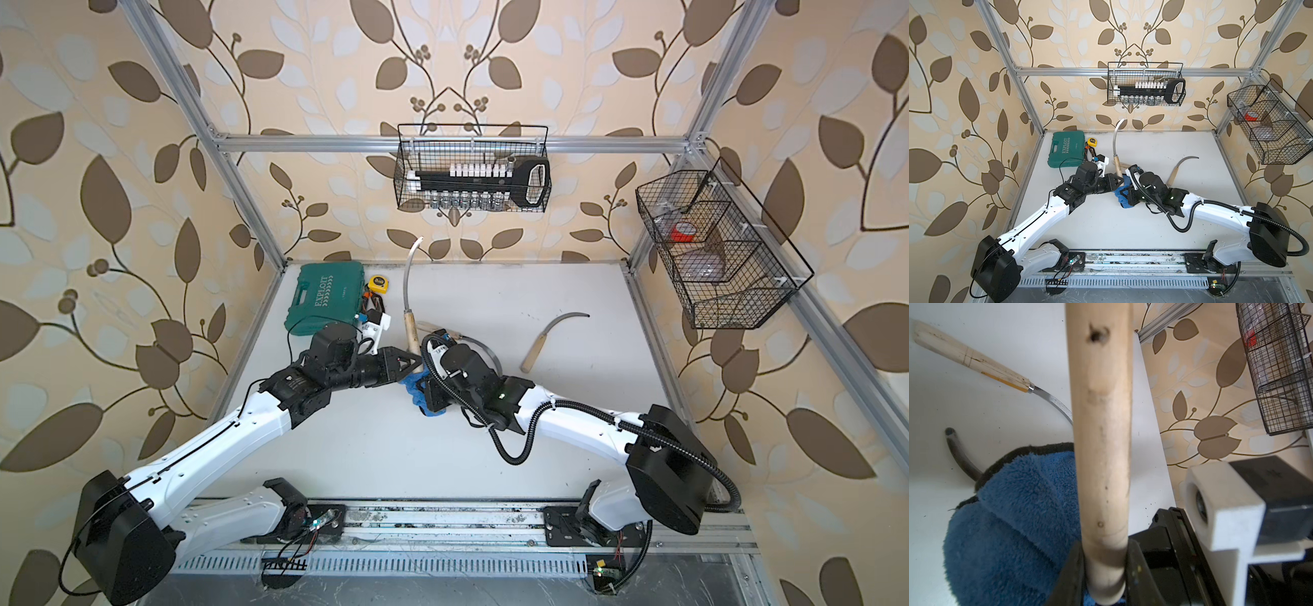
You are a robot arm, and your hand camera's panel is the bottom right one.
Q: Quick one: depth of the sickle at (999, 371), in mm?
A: 241 mm
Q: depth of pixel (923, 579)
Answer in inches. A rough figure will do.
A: 7 in
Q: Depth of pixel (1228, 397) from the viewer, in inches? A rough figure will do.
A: 24 in
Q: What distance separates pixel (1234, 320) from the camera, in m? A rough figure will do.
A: 0.57 m
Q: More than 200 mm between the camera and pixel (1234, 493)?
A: no
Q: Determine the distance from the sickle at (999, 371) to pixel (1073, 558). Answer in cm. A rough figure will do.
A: 27 cm
